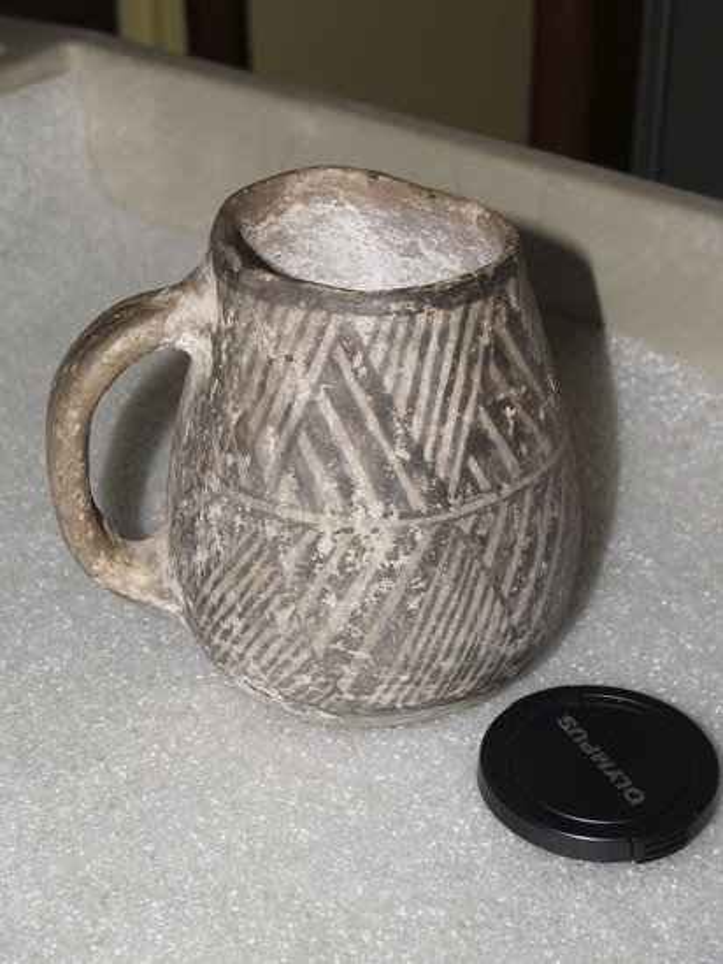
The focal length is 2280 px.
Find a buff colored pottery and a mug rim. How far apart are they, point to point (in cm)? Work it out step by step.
Buff colored pottery: pixel (343, 452), depth ≈ 57.2 cm
Mug rim: pixel (300, 288), depth ≈ 56.5 cm
Difference across the image ≈ 4.2 cm
Depth difference = 57.2 - 56.5 = 0.7 cm
Straight-line distance = sqrt(difference across the image^2 + depth difference^2) = sqrt(4.2^2 + 0.7^2) = 4.3 cm
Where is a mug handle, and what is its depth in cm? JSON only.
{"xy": [76, 417], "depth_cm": 60.8}
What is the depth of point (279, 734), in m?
0.64
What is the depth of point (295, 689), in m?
0.60
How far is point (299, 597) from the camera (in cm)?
58.6
